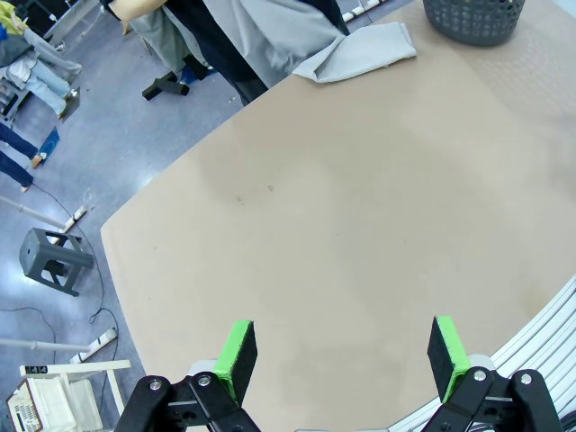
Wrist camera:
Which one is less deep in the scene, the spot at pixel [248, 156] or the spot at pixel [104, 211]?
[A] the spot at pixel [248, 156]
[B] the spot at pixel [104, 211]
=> [A]
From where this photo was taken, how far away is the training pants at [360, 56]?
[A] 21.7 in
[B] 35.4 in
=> [A]
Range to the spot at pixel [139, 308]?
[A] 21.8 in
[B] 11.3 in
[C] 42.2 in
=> [A]
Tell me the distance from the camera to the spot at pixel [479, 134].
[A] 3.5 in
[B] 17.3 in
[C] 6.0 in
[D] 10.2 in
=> [B]
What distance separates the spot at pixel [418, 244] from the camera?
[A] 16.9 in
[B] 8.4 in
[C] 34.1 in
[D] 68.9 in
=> [A]
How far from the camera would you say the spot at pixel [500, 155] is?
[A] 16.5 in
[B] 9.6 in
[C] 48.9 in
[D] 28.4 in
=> [A]
